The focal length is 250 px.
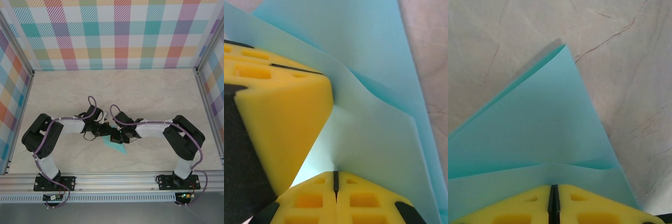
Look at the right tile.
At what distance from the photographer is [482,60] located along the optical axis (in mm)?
67

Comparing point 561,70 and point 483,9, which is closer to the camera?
point 483,9

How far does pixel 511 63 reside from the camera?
7.3 centimetres

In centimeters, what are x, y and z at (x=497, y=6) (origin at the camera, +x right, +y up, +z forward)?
(-1.7, 2.9, 6.7)

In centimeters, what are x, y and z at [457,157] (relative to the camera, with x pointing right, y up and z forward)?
(-2.9, -1.3, 6.8)

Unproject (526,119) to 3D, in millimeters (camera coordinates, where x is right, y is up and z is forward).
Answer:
(-11, -2, 81)

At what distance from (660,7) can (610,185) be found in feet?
0.286

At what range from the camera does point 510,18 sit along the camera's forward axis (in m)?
0.070

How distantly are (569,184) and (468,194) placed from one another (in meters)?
0.041

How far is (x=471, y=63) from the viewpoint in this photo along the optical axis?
65 mm

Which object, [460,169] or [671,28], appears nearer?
[460,169]

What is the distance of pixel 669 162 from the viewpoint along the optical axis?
15.8 centimetres

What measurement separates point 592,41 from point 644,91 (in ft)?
0.149

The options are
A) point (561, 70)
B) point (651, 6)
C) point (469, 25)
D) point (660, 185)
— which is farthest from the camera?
point (660, 185)

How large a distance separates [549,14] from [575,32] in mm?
13

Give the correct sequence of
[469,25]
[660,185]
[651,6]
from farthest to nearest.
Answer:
[660,185], [651,6], [469,25]

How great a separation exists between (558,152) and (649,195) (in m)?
0.084

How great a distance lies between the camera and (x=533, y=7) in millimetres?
74

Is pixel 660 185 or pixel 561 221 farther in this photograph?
pixel 660 185

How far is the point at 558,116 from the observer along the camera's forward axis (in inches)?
3.54

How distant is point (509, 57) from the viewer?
72 millimetres

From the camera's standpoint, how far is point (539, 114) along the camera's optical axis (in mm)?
84
